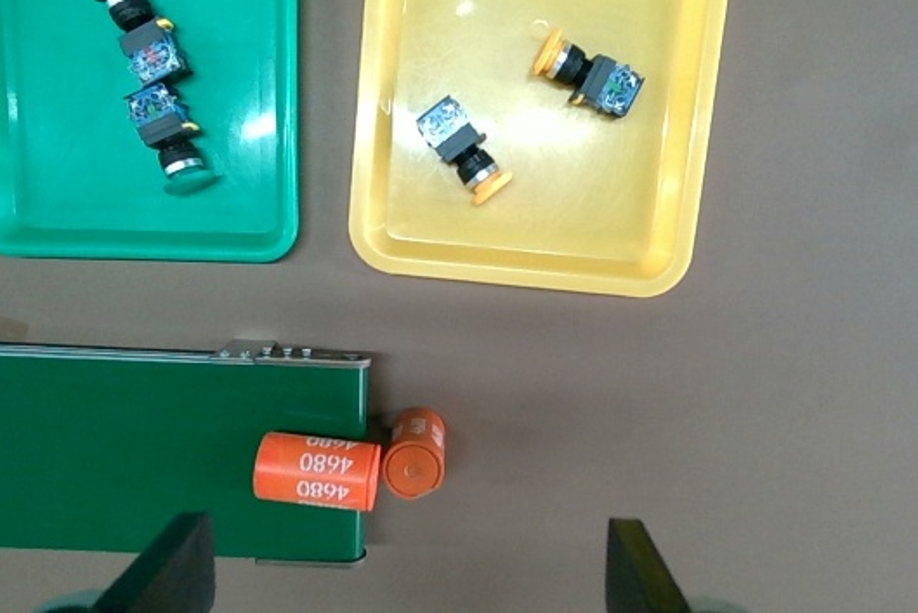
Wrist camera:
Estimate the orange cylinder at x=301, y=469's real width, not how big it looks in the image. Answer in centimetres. 4.5 centimetres
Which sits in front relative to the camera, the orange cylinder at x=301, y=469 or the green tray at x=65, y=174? the orange cylinder
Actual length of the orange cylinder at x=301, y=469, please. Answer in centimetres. 8.5 centimetres
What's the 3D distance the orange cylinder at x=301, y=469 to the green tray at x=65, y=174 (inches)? 12.1 inches
